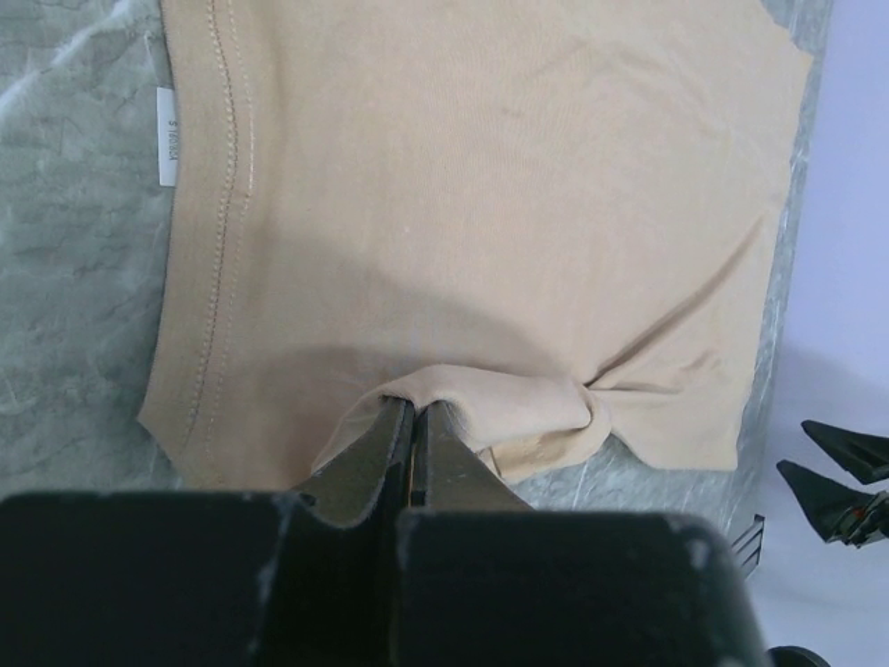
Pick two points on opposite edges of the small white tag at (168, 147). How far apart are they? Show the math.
Real size ≈ 3.0 cm
Edge pixels: (168, 89), (168, 185)
Size in the image = 185 − 89 = 96 px
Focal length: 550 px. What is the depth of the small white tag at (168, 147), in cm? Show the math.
Depth = focal length × real size ÷ size in the image = 550 × 3.0 ÷ 96 = 17.2 cm
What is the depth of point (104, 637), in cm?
2.9
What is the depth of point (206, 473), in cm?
20.0
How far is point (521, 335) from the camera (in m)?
0.316
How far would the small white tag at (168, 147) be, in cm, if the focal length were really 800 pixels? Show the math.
Depth = focal length × real size ÷ size in the image = 800 × 3.0 ÷ 96 = 25.0 cm
